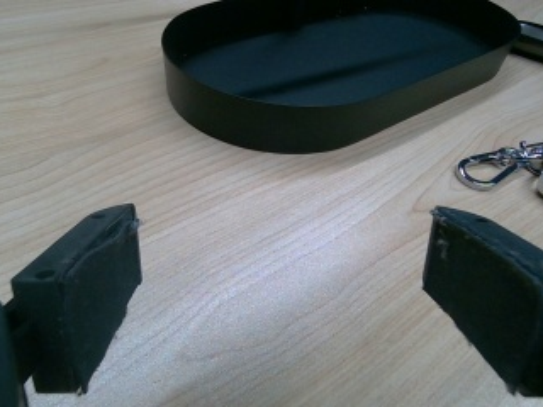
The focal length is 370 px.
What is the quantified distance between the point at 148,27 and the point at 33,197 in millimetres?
202

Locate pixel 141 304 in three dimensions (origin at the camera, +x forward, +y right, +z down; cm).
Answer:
(13.6, -4.9, 3.8)

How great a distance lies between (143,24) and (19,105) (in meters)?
0.141

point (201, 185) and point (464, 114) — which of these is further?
point (464, 114)

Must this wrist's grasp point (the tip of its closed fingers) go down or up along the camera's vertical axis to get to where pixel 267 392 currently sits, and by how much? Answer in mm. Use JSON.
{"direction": "down", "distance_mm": 55}

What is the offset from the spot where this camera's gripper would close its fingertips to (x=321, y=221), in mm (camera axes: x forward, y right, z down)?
(62, 21, 1)

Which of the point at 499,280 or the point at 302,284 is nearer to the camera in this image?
the point at 499,280

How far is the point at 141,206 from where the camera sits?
0.170 metres

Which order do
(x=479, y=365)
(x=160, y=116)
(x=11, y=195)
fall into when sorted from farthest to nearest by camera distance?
(x=160, y=116) > (x=11, y=195) > (x=479, y=365)

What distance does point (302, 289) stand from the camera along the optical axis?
0.149 m

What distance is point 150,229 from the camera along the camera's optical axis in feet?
0.527

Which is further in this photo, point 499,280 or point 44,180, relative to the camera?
point 44,180

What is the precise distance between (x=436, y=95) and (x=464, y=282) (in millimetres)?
201

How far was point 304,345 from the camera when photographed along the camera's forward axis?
0.439 ft

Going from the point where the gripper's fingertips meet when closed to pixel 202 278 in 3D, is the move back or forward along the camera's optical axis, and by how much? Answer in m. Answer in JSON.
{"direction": "forward", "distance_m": 0.033}

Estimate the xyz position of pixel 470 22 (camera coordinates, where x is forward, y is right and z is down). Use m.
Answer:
(0.344, 0.180, -0.164)

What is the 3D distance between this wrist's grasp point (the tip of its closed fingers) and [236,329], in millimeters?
47

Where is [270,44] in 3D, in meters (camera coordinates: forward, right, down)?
(0.297, -0.001, -0.128)

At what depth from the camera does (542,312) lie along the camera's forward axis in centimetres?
6.4

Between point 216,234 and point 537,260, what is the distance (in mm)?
119

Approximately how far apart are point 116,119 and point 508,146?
23.8 cm

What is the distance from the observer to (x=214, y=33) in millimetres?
283

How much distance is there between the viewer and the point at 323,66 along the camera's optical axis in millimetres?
282

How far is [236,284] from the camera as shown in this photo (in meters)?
0.147

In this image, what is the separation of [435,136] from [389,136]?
0.030 m

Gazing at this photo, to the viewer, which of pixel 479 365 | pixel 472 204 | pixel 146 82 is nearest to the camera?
pixel 479 365

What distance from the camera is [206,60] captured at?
0.269 meters
